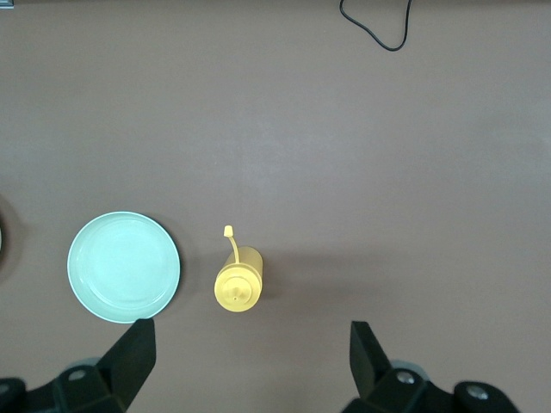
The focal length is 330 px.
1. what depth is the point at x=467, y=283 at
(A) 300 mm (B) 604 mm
B
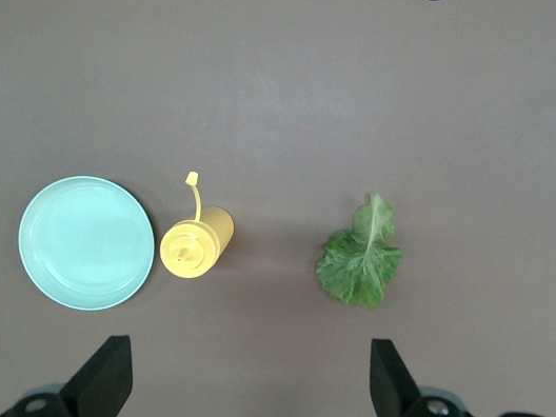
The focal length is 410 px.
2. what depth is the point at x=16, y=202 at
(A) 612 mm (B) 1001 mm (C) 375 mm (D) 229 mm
A
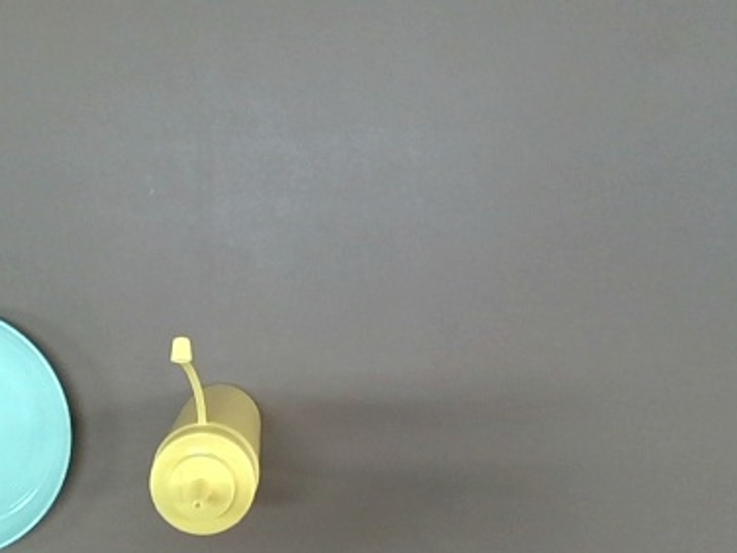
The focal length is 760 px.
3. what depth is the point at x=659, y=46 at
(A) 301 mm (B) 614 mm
B
